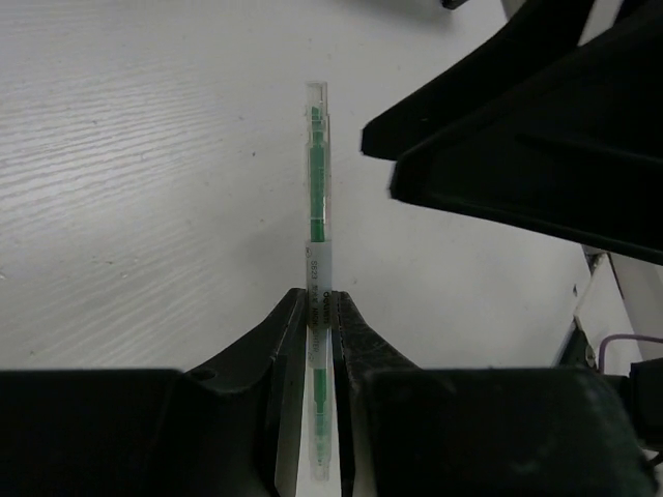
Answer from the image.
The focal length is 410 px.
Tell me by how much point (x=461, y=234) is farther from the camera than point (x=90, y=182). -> 20.1 cm
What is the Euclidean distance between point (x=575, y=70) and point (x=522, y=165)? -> 2.5 cm
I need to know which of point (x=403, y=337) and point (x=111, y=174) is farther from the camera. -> Point (x=403, y=337)
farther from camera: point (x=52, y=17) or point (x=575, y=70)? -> Point (x=52, y=17)
